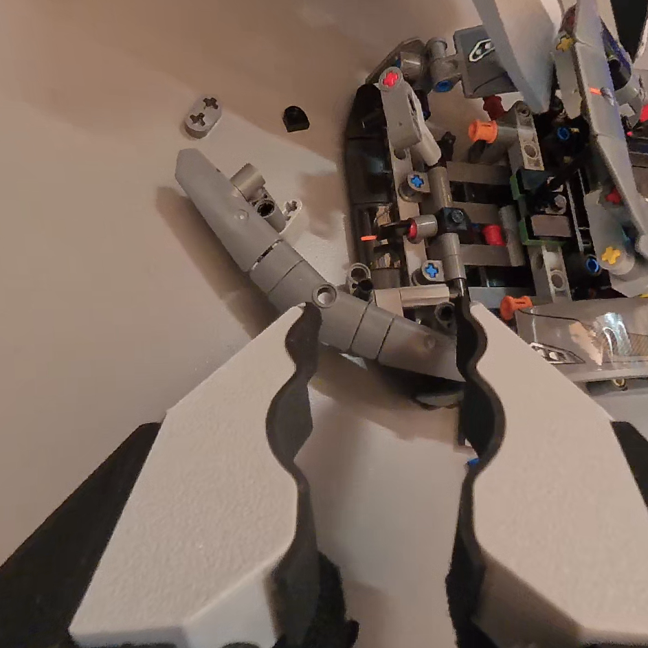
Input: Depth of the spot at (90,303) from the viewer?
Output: Roughly 16.5 cm
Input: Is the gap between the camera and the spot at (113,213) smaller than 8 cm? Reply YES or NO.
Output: NO
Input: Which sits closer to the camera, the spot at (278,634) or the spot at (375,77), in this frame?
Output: The spot at (278,634)
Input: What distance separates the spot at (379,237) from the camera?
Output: Roughly 18.2 cm
